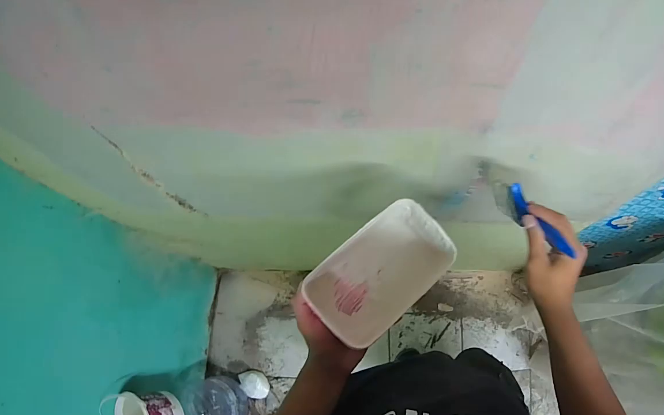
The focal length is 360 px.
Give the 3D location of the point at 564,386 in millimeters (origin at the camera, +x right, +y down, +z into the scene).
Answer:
(280, 218, 326)

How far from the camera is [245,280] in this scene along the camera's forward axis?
1636 mm

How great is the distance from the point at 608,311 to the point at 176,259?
132.1 cm

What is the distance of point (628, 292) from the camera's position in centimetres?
58.6

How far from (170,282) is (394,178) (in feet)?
2.939

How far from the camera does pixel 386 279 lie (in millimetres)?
472

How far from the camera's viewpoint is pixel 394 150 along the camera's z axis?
547mm

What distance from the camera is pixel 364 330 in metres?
0.444

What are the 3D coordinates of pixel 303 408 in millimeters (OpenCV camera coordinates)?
(-47, 260, 414)

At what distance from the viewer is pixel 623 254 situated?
3.122ft

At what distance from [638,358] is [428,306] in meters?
0.890

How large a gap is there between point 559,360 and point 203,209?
2.597ft

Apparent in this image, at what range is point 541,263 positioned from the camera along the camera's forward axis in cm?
36.7

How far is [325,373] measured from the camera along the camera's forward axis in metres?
0.419

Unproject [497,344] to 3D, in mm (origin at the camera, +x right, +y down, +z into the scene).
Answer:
(679, 569, 1284)

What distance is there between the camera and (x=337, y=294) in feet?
1.524
